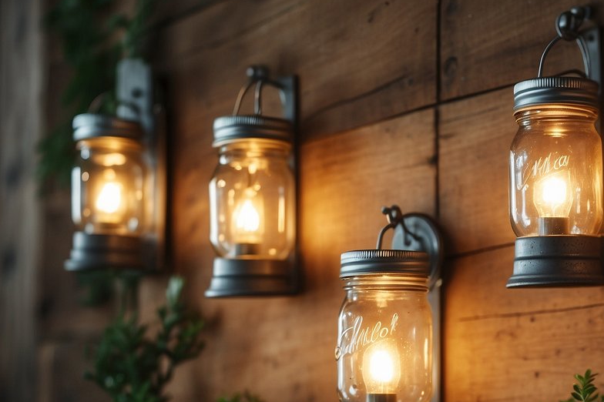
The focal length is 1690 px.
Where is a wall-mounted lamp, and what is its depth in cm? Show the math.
Location: (564, 172)
Opposite edges: (564, 284), (566, 12)
Size in pixels = √((566 − 564)² + (284 − 12)²) = 272 px
Physical size ≈ 24.0 cm
Depth = focal length × physical size ÷ size in pixels = 1690 × 24.0 ÷ 272 = 149.1 cm
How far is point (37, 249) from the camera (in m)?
2.260
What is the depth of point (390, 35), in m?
1.762
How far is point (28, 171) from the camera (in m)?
2.308
